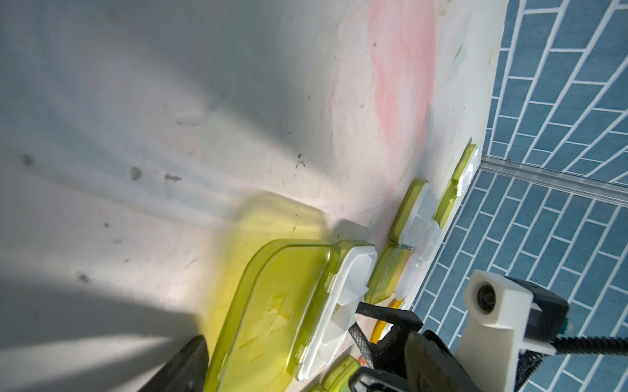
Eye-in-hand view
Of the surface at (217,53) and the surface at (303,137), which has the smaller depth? The surface at (217,53).
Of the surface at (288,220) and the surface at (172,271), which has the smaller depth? The surface at (172,271).
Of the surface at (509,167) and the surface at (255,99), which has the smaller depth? The surface at (255,99).
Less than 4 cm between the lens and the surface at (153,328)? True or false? False.
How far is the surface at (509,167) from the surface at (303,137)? 82.1 cm.
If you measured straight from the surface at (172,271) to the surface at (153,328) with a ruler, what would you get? 2.1 cm.
